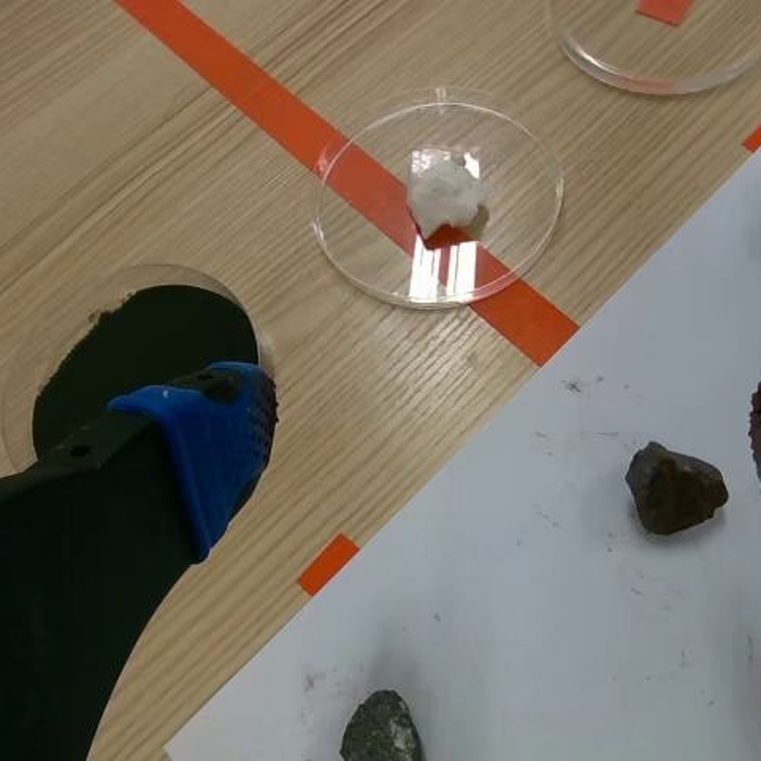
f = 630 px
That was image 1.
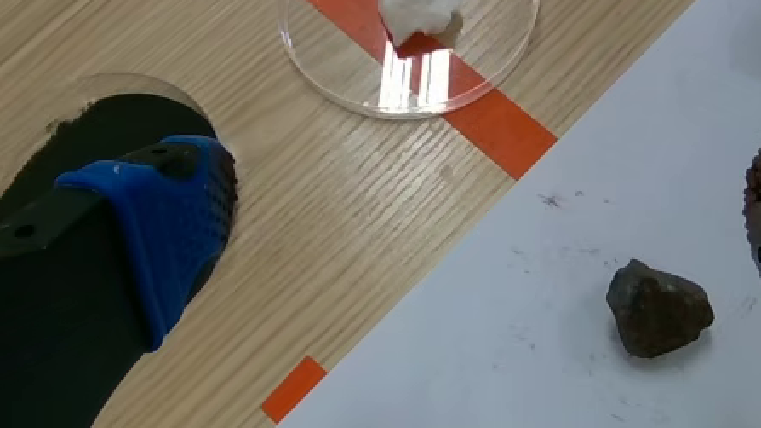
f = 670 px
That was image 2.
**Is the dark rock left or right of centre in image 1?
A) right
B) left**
A

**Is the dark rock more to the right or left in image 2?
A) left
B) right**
B

